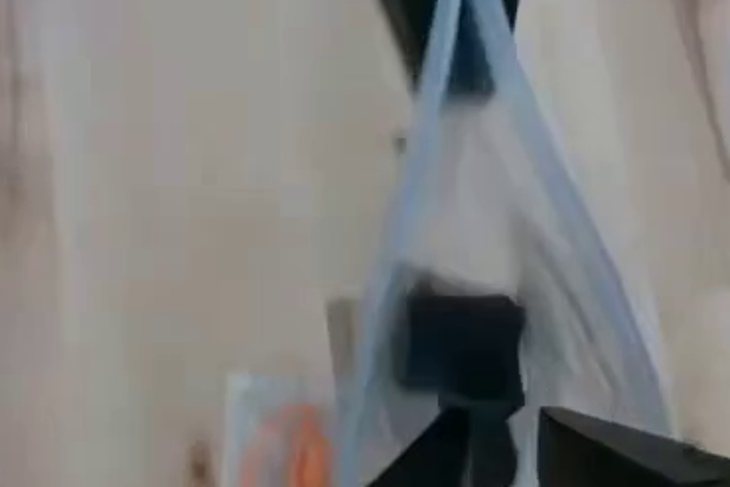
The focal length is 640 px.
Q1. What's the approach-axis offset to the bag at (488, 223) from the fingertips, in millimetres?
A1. Roughly 153 mm ahead of the tips.

